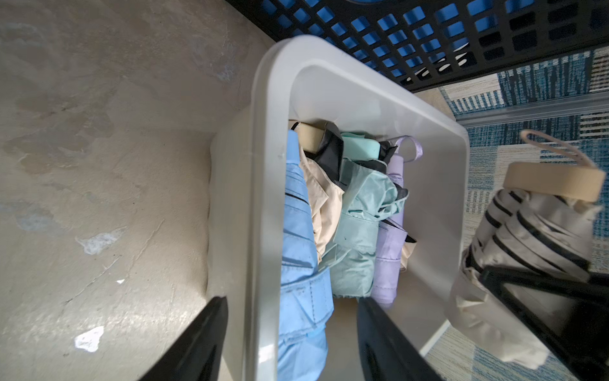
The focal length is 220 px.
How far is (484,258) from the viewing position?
199 mm

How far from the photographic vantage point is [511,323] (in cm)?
18.0

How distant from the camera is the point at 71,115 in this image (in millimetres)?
143

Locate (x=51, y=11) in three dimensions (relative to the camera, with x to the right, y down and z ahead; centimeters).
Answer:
(-17.0, -11.3, 13.3)

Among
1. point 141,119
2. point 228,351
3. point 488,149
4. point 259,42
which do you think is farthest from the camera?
point 488,149

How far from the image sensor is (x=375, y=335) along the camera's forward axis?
3.15 inches

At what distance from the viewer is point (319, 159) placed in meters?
0.186

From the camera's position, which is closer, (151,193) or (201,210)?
(151,193)

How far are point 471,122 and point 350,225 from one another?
734mm

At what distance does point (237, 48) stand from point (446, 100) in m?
0.672

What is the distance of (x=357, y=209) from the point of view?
208mm

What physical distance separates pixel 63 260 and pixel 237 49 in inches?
8.83

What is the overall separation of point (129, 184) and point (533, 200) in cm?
31.9

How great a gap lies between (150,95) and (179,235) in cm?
11.7

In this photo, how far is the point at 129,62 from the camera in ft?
0.531

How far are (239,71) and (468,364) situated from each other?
0.812 metres

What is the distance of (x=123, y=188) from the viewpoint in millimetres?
165

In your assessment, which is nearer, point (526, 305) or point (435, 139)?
point (526, 305)

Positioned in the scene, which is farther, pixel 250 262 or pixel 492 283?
pixel 492 283

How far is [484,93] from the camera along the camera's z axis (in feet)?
2.046

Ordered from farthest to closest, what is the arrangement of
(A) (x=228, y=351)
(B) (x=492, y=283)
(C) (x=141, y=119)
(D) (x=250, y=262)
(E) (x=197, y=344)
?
(B) (x=492, y=283) → (C) (x=141, y=119) → (A) (x=228, y=351) → (D) (x=250, y=262) → (E) (x=197, y=344)

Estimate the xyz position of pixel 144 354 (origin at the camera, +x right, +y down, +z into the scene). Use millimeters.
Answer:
(-138, 132, 181)

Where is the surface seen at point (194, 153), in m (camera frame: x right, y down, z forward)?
(-0.104, -0.033, 0.199)
